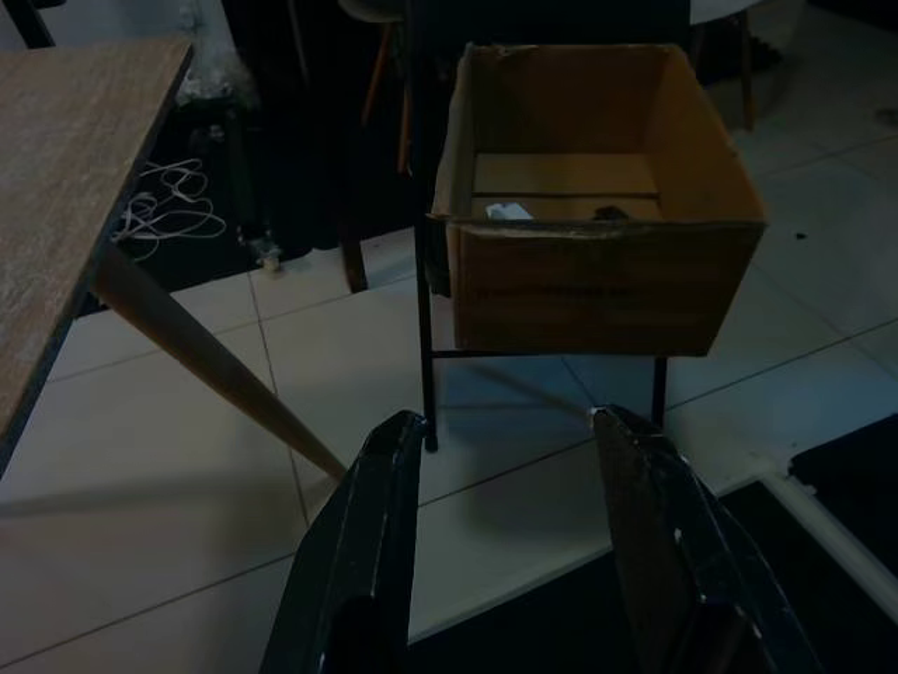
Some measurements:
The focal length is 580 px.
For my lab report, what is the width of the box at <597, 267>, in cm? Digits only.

31.2

